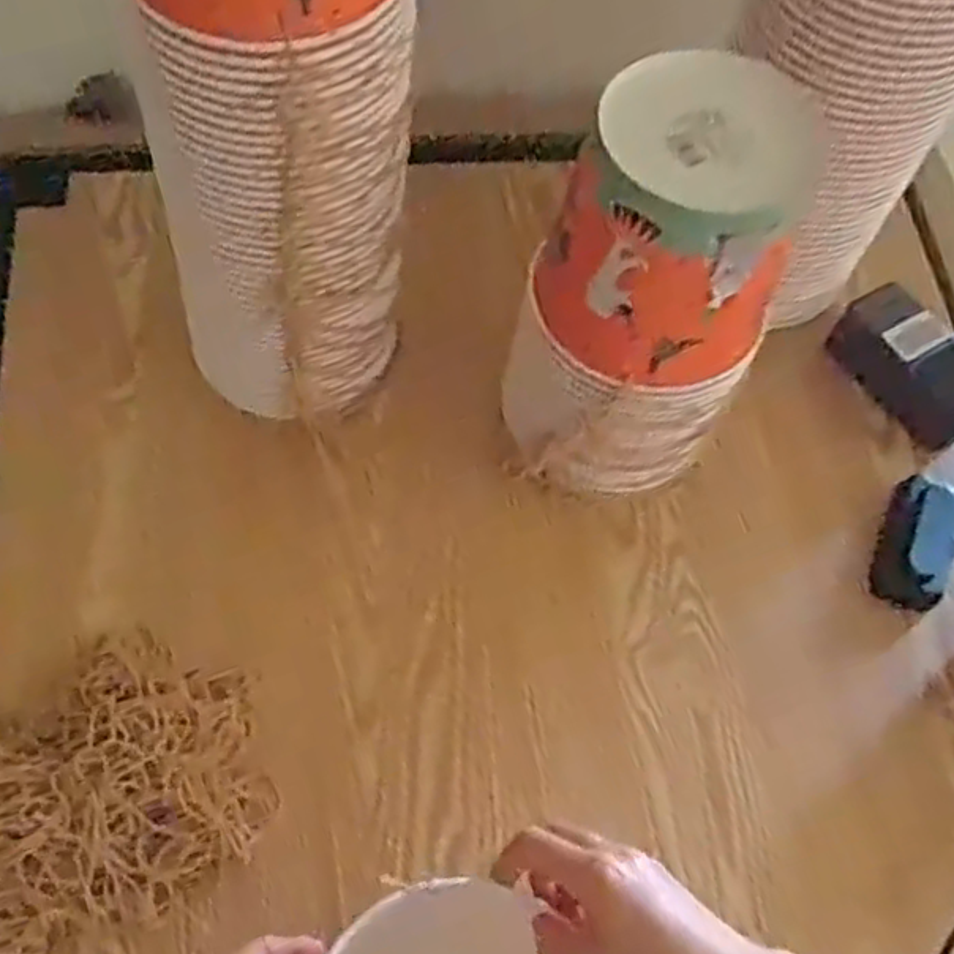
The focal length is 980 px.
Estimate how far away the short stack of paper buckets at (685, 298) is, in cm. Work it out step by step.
Opposite edges: (749, 56), (571, 488)
Real size ≈ 31.2 cm
Apparent size = √((749 − 571)² + (488 − 56)²) = 467 px
Distance = focal length × real size / apparent size = 980 × 31.2 / 467 = 65.5 cm
